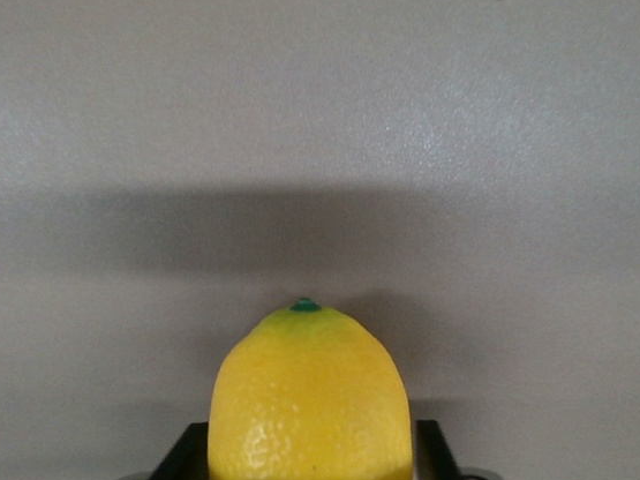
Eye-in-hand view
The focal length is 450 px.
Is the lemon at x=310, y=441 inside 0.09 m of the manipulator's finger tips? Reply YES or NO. YES
